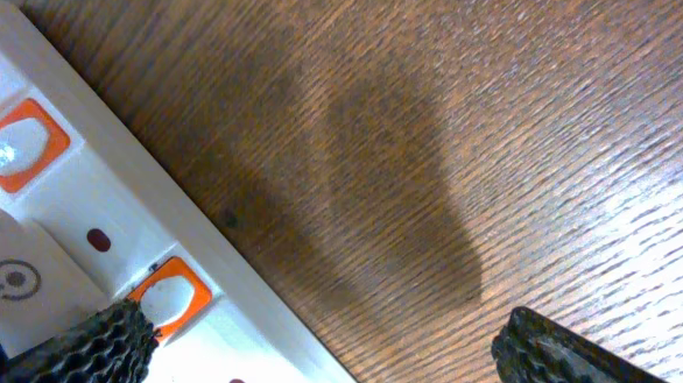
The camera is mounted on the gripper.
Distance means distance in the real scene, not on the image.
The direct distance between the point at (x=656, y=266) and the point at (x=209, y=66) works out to 5 inches.
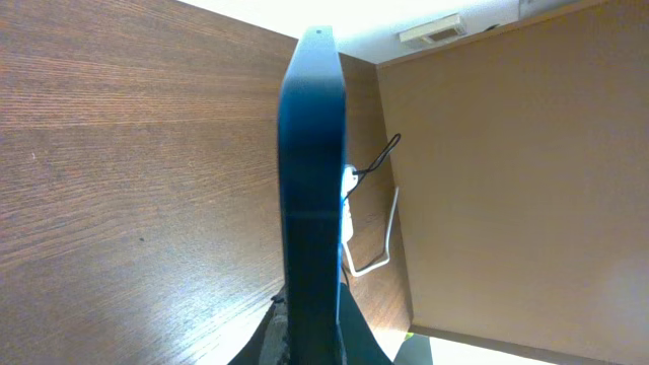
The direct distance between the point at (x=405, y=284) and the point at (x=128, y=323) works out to 33 inches.
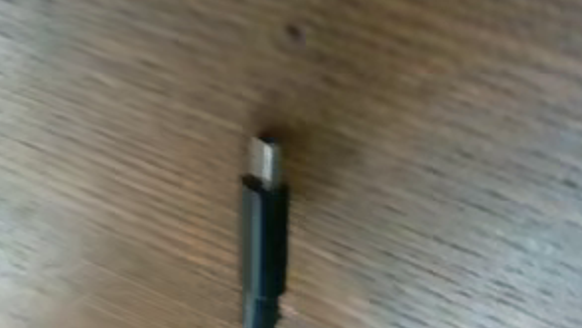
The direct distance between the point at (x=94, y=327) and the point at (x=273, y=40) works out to 3 inches.
